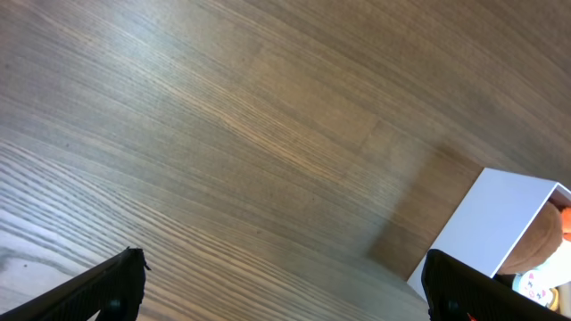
Looking at the image, how far left or right of the fingertips is the brown plush located at 538,244?
1. right by 27.4 cm 2. left by 27.4 cm
-> 1
Is the brown plush located at 538,244 still farther away than 41 cm along the line the tool tip is pointing?
1. No 2. Yes
-> 1
